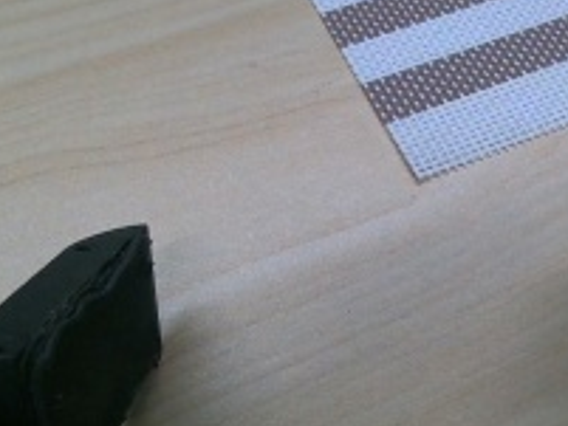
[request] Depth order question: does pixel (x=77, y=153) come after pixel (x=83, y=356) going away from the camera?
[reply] yep
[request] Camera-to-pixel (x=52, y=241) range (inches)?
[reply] 4.6 in
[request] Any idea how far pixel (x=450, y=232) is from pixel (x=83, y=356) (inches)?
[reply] 2.7 in
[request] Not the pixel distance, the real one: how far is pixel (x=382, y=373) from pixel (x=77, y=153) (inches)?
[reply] 2.9 in
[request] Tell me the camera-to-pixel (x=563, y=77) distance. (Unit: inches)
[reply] 5.0 in
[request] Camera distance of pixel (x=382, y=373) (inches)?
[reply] 3.9 in
